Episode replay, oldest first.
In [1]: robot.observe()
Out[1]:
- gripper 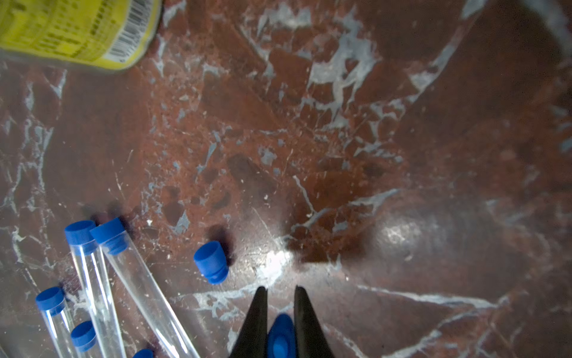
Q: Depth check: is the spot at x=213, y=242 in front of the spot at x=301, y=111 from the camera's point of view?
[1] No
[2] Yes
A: [1]
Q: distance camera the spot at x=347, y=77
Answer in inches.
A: 3 inches.
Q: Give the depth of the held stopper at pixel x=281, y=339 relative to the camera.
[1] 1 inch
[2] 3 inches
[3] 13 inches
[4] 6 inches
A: [2]
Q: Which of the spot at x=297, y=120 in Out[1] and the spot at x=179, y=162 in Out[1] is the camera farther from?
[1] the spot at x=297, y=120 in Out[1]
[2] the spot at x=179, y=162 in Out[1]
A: [2]
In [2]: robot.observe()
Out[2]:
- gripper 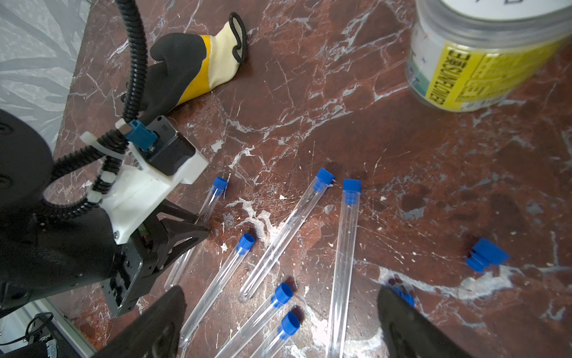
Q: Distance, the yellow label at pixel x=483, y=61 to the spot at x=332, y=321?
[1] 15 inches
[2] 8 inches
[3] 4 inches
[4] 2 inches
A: [2]
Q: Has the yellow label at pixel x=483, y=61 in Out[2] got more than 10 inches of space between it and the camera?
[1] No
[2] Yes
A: [1]
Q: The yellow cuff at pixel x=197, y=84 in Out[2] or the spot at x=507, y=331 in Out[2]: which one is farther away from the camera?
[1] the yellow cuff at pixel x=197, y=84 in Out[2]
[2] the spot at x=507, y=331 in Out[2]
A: [1]
